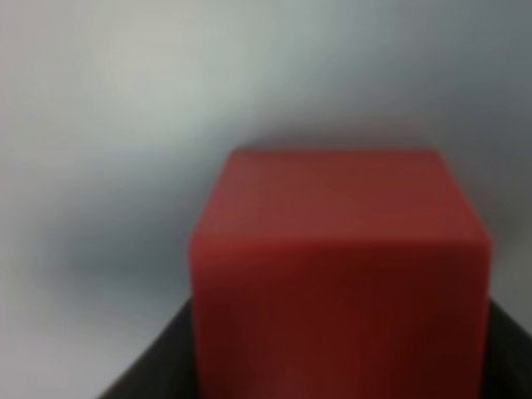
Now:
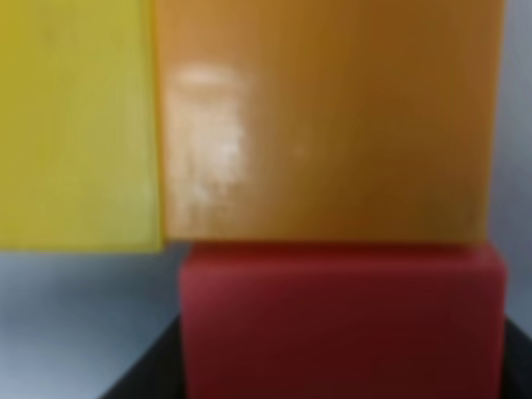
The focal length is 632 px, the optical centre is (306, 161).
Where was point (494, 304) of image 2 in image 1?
moved
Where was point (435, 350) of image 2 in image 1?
out of view
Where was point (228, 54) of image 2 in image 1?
out of view
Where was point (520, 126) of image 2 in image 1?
out of view
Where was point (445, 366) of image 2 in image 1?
out of view
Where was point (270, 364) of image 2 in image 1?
out of view
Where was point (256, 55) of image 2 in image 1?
out of view
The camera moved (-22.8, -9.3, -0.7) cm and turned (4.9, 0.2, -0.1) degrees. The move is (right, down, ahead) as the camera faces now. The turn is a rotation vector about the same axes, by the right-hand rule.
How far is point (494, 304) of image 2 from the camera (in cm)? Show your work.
Match in image 1: it moved, so can't triangulate
Depth by eye: about 8.5 cm
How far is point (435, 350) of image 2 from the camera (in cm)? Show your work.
Match in image 1: out of view, so can't triangulate
Depth by eye: about 8.6 cm
